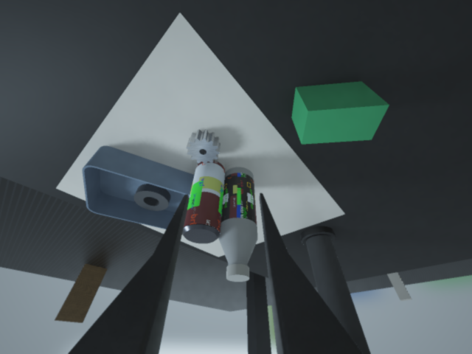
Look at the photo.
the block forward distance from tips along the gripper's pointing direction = 100 mm.
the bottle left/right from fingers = Right 13 mm.
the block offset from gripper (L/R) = Right 117 mm.
